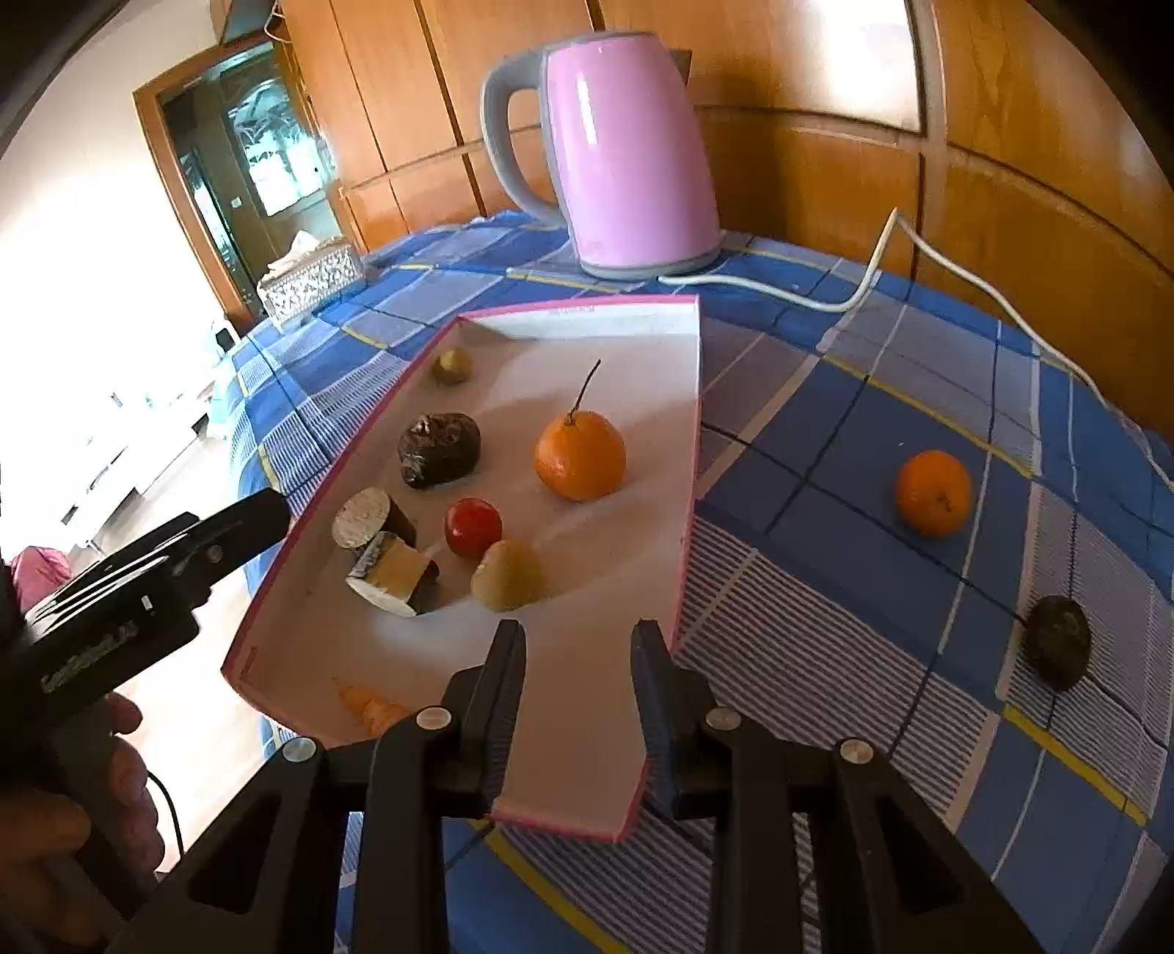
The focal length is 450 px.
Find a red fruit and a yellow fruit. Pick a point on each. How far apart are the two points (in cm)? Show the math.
Red fruit: at (474, 525), depth ≈ 18.6 cm
Yellow fruit: at (508, 577), depth ≈ 16.5 cm
Difference in the image plane ≈ 2.6 cm
Depth difference = 18.6 − 16.5 = 2.1 cm
Total distance = √(difference in the image plane² + depth difference²) = √(2.6² + 2.1²) = 3.3 cm
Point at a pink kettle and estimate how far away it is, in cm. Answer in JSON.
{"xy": [624, 147], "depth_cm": 27.8}
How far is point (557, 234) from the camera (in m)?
0.526
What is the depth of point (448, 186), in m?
0.737
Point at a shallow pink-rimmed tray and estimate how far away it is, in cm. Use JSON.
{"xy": [661, 412], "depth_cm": 24.0}
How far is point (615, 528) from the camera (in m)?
0.196
